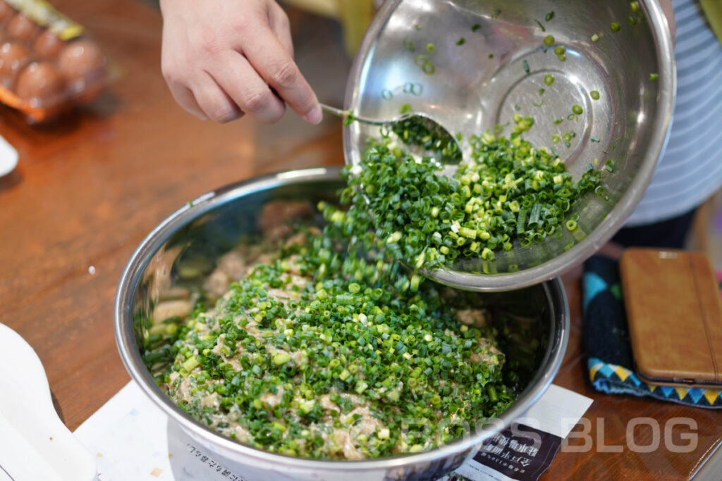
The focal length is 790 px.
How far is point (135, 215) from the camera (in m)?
0.664
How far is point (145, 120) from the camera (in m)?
0.764
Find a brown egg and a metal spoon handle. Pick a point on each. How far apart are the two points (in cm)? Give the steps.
Brown egg: pixel (40, 84), depth: about 71.5 cm
Metal spoon handle: pixel (355, 117), depth: about 56.0 cm
Difference in the image plane: about 29.2 cm
Depth difference = 71.5 - 56.0 = 15.5 cm
Total distance = sqrt(difference in the image plane^2 + depth difference^2) = sqrt(29.2^2 + 15.5^2) = 33.1 cm
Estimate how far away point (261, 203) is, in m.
0.608
